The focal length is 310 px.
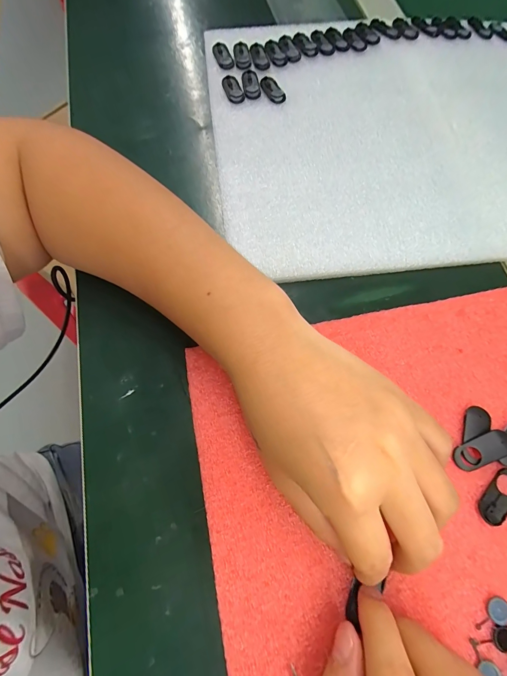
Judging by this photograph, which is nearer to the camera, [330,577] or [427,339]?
[330,577]

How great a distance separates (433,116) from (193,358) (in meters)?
0.28

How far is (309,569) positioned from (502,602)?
9.3 cm

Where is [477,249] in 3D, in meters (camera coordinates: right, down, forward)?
(0.156, -0.062, 0.217)

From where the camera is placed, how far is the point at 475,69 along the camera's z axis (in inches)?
11.13

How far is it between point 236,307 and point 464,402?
0.476 ft

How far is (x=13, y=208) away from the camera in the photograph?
0.17 m

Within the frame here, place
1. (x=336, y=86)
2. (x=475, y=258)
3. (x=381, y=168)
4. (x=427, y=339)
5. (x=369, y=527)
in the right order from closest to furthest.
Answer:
(x=369, y=527), (x=427, y=339), (x=475, y=258), (x=381, y=168), (x=336, y=86)

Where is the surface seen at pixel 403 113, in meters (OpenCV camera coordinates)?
(0.127, -0.190, 0.263)

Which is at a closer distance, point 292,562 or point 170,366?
point 292,562

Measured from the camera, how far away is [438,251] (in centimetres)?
21.5

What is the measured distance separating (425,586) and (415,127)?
318mm

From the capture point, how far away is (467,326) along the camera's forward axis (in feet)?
0.65

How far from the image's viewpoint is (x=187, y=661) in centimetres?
14.6

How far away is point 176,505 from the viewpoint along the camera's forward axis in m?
0.17

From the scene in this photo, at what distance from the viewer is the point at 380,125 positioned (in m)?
0.26

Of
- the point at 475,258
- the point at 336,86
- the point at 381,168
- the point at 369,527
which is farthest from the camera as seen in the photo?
the point at 336,86

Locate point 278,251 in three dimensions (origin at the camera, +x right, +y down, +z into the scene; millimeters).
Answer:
(17, -60, 213)

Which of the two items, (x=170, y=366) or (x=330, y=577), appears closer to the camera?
(x=330, y=577)

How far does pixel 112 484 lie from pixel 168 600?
0.06m

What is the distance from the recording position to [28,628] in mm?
179

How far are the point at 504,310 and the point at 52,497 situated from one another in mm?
449

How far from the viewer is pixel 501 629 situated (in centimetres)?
14.6
